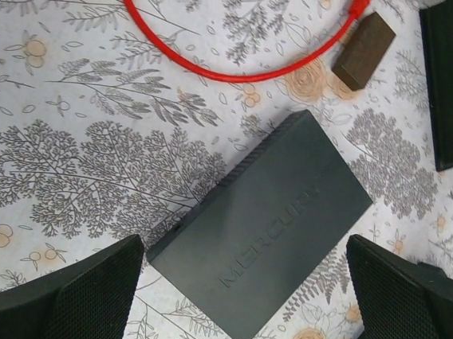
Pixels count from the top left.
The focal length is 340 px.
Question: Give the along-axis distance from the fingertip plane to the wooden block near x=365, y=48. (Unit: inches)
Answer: 7.6 inches.

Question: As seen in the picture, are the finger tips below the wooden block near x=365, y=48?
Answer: Yep.

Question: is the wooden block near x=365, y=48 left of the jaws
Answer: Nope.

